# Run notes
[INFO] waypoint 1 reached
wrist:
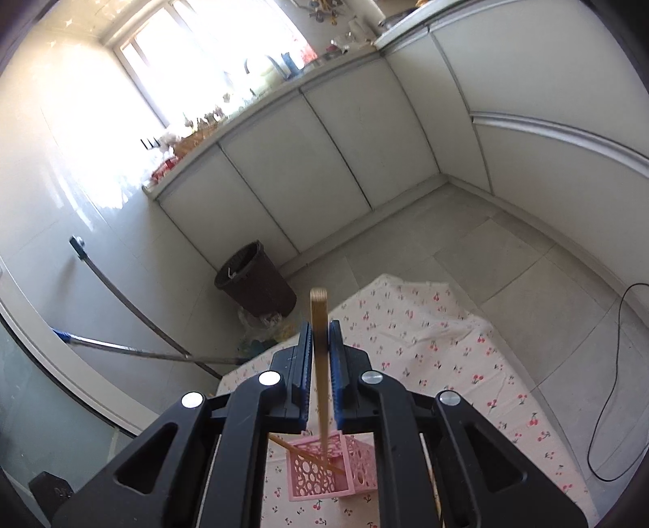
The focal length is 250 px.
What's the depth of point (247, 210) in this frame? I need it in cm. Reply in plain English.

From the viewpoint of this photo, point (247, 210) is 105.8cm away.

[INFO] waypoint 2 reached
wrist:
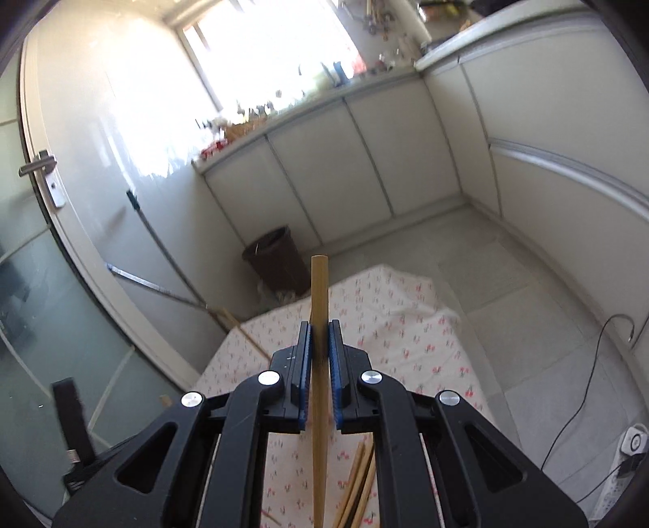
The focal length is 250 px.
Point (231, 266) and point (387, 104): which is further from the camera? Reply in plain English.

Out of point (231, 266) and point (387, 104), the one further from the camera is point (231, 266).

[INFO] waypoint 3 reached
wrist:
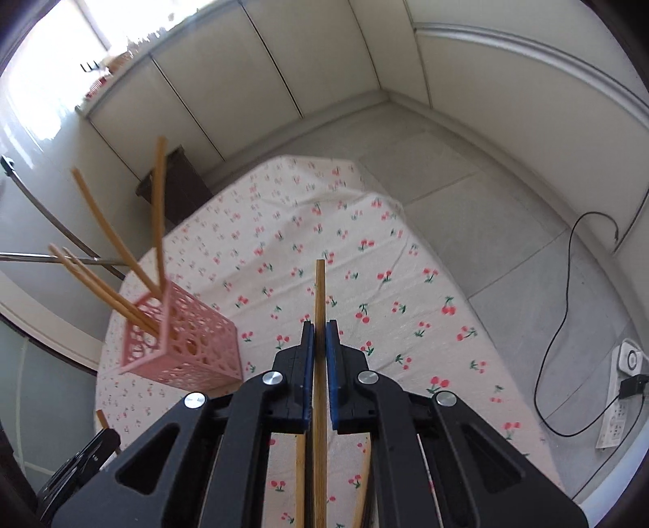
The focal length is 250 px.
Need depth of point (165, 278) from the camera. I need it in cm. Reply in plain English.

From the viewpoint of this photo, point (165, 278) is 18.3cm away.

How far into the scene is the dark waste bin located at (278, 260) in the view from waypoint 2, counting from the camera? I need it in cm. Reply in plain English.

From where the picture was taken, the dark waste bin located at (278, 260) in the view from waypoint 2 is about 107.9cm away.

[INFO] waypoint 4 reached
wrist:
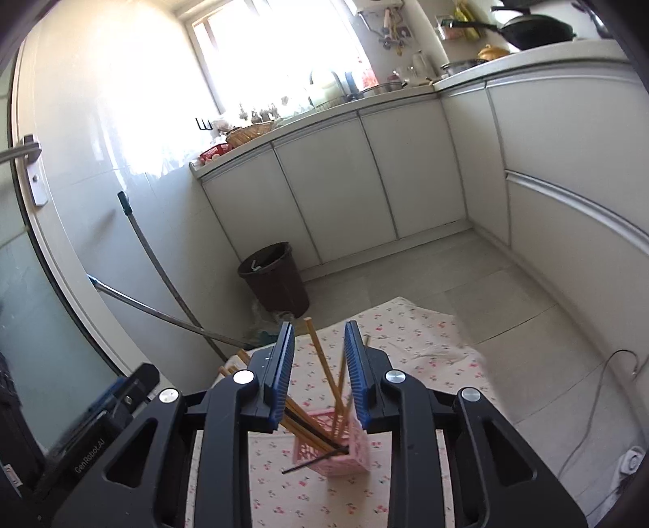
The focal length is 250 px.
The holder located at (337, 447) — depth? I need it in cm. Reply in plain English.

The camera sees the holder located at (337, 447) at a depth of 26.4cm.

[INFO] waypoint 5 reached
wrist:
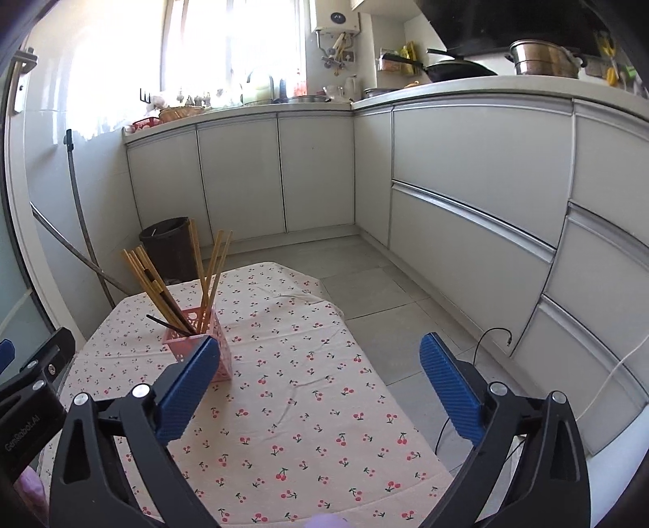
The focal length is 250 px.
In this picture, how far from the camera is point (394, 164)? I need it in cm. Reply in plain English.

Point (394, 164) is at a depth of 92.5cm.

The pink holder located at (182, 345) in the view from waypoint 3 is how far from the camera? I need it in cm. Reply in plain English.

The distance from the camera to the pink holder located at (182, 345) in the view from waypoint 3 is 16.7cm.

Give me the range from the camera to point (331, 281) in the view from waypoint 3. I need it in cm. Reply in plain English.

The camera is separated from point (331, 281) in the view from waypoint 3 by 24.9cm.

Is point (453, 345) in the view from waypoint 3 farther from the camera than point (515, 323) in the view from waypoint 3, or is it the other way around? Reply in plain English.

Between point (453, 345) in the view from waypoint 3 and point (515, 323) in the view from waypoint 3, the more distant from the lens is point (515, 323) in the view from waypoint 3.

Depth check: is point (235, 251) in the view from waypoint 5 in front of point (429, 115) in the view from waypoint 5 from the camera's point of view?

no

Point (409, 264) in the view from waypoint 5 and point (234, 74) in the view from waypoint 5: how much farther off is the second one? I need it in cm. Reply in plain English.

Compared with point (409, 264) in the view from waypoint 5, point (234, 74) in the view from waypoint 5 is farther from the lens by 33.0cm.

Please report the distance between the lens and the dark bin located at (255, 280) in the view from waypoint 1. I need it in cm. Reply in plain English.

From the look of it, the dark bin located at (255, 280) in the view from waypoint 1 is 92.9cm from the camera.

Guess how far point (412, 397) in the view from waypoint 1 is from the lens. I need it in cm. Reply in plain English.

From the lens, point (412, 397) in the view from waypoint 1 is about 7.0cm away.

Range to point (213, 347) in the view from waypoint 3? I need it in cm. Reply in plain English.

From the look of it, point (213, 347) in the view from waypoint 3 is 20.5cm from the camera.

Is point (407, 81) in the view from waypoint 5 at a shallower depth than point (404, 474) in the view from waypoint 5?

no

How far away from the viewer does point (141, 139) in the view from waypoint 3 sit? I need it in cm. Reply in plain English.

Looking through the camera, point (141, 139) in the view from waypoint 3 is about 77.9cm away.

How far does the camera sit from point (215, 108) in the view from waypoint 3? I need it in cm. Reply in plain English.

The camera sees point (215, 108) in the view from waypoint 3 at a depth of 82.0cm.

